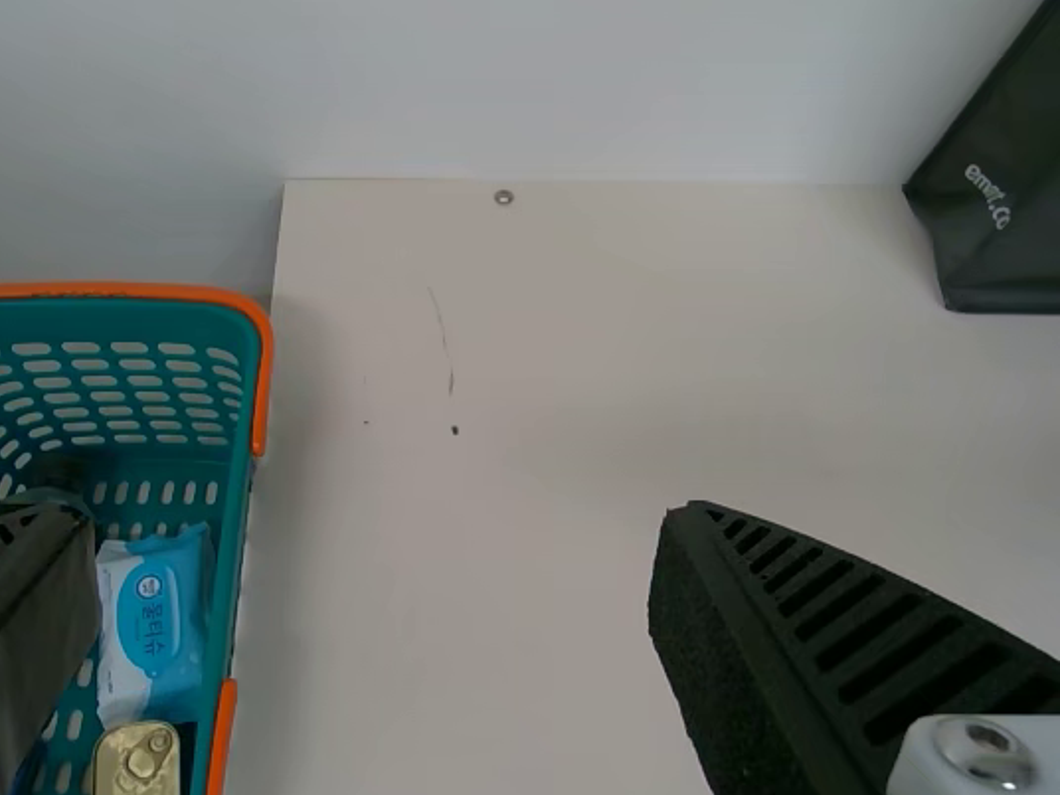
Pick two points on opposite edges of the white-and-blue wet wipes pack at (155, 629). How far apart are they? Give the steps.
Real size ≈ 13.2 cm
Edges: (155, 536), (155, 718)
Size in the image = 718 - 536 = 182 px
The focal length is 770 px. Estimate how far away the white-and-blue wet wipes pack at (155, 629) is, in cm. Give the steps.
Distance = focal length × real size / size in the image = 770 × 13.2 / 182 = 55.8 cm
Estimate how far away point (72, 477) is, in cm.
60.0
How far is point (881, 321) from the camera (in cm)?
54.3
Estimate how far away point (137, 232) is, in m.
0.65
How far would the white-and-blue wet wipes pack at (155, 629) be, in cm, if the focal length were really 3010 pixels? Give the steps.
Distance = focal length × real size / size in the image = 3010 × 13.2 / 182 = 218.3 cm
